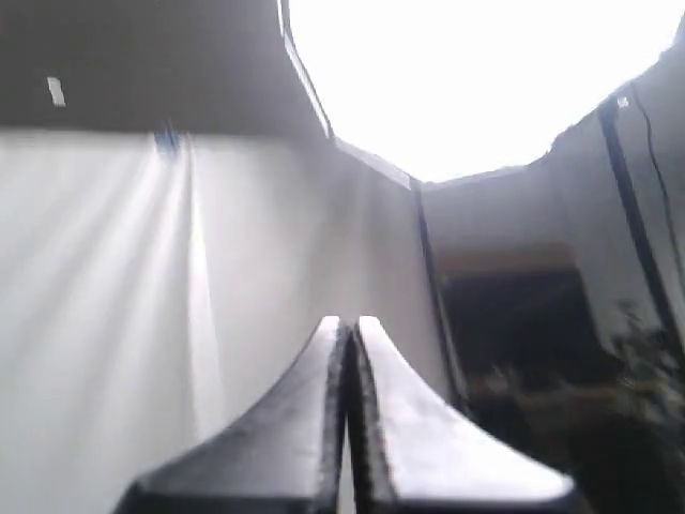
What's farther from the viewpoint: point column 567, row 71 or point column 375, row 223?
Point column 375, row 223.
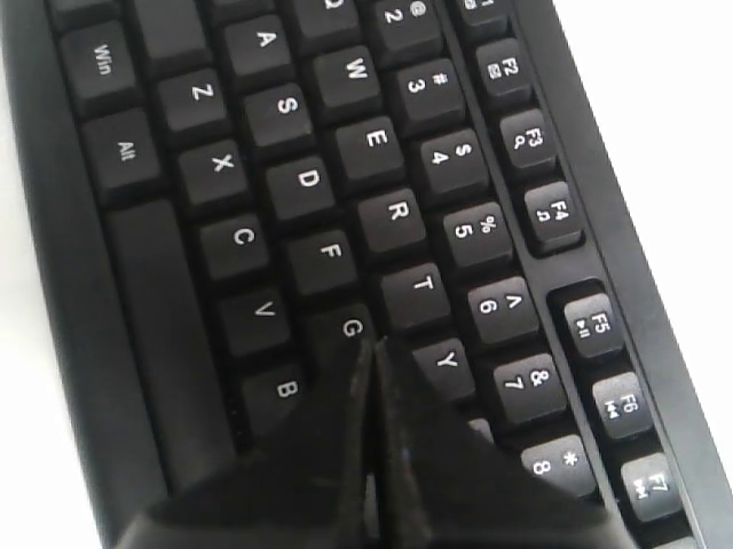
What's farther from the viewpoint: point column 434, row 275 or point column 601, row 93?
Point column 601, row 93.
